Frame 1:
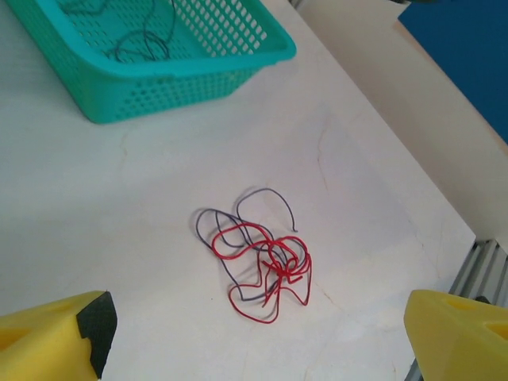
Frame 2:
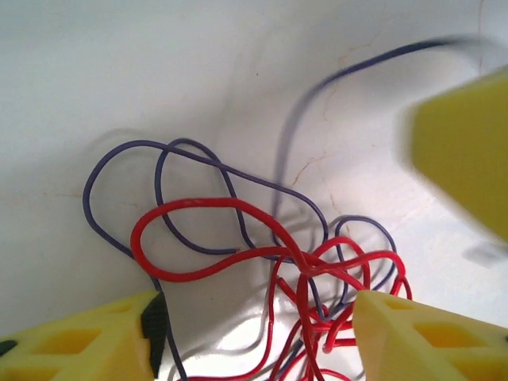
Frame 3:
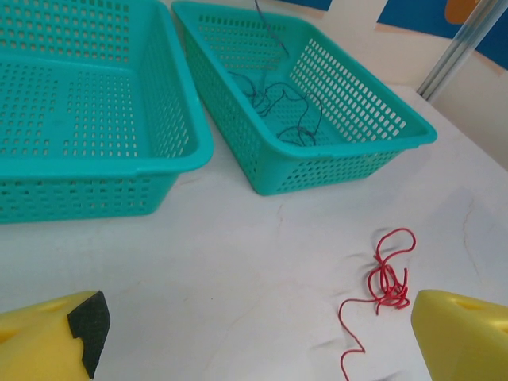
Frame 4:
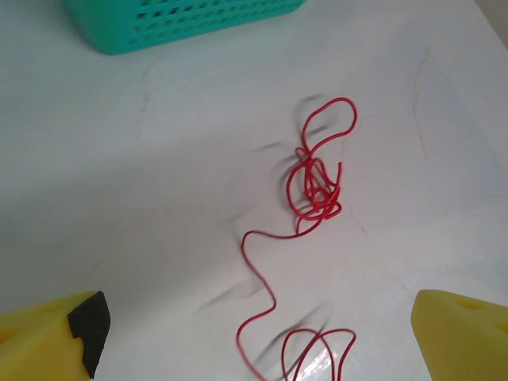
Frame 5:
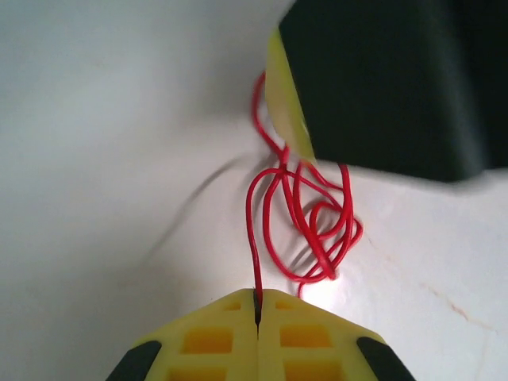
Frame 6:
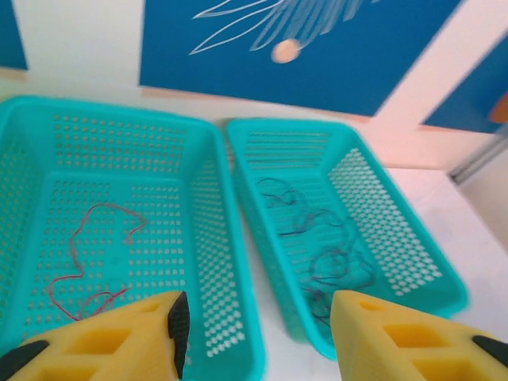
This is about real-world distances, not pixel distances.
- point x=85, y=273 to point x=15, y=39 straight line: 0.273 metres.
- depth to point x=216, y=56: 0.413 metres.
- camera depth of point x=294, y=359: 0.388 metres.
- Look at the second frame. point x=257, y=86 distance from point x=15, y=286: 0.103 metres.
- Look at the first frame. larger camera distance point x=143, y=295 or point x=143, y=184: Point x=143, y=184.
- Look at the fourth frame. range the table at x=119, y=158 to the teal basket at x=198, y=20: 0.108 metres.
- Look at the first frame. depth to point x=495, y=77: 0.574 metres.
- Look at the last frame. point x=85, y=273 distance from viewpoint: 0.365 metres.
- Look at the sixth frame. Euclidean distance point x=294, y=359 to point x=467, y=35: 0.540 metres.
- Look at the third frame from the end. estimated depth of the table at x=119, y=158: 0.189 metres.
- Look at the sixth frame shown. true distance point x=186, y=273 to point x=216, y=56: 0.289 metres.
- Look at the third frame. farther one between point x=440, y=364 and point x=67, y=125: Point x=67, y=125.
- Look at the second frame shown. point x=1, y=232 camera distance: 0.087 metres.
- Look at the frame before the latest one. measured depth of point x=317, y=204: 0.142 metres.
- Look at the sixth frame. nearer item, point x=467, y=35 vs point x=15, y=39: Point x=15, y=39.
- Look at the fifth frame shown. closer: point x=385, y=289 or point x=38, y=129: Point x=38, y=129.
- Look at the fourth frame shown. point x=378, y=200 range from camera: 0.266 metres.
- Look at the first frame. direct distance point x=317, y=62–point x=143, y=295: 0.563 metres.
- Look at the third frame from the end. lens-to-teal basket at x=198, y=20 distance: 0.210 metres.
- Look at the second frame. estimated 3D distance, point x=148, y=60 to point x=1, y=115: 0.046 metres.
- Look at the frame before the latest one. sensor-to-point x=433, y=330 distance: 0.156 metres.
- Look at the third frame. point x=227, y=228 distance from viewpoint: 0.332 metres.
